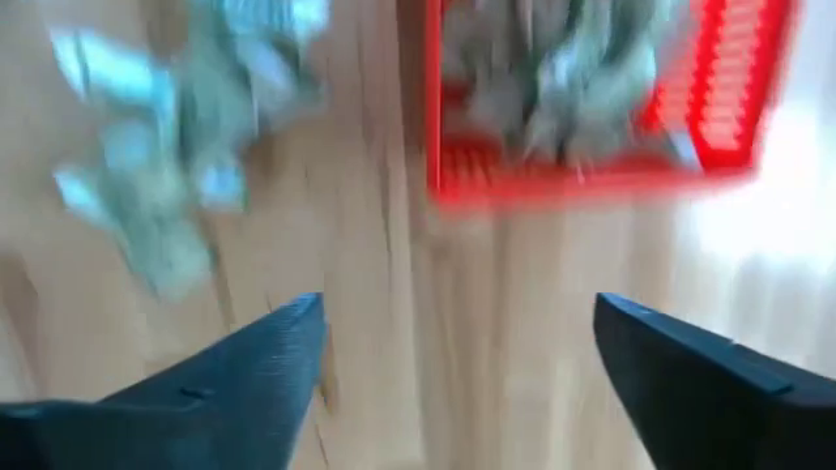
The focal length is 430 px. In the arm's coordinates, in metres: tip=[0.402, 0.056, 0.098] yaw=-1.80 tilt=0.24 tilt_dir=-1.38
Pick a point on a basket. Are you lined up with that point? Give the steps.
Basket: at (709, 97)
Going straight down, the gripper lands at: (399, 220)
Error right in the picture ≈ 0.148 m
Error up in the picture ≈ 0.059 m
Picture right, in the arm's axes = (cos(yaw), sin(yaw)) = (cos(-1.80), sin(-1.80)) = (-0.227, -0.974)
Picture up, in the arm's axes = (-sin(yaw), cos(yaw)) = (0.974, -0.227)
Move = error right × picture right + error up × picture up = 0.148 × (-0.227, -0.974) + 0.059 × (0.974, -0.227) = (0.024, -0.158) m
New position = tip + move = (0.402, 0.056) + (0.024, -0.158) = (0.426, -0.102) m
Distance to move = √(0.024² + (-0.158)²) = 0.160 m
Lined up (within 0.02 m)? 0.160 ≥ 0.02, so no
